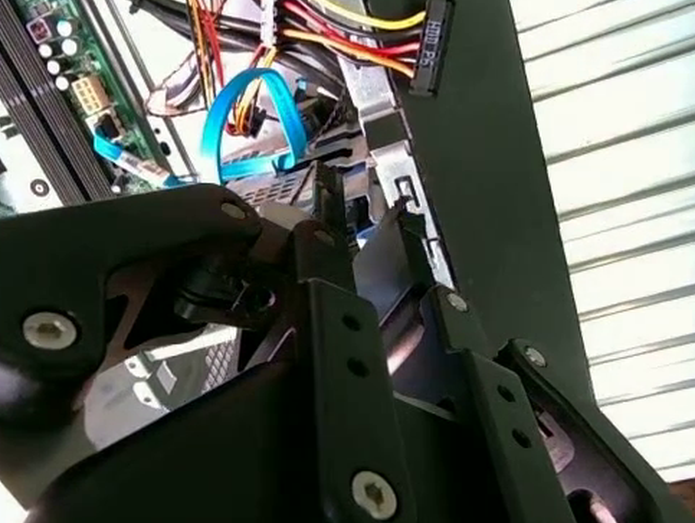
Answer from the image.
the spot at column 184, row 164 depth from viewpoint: 353 mm
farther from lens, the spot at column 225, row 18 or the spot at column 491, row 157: the spot at column 225, row 18
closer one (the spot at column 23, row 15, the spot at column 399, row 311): the spot at column 399, row 311
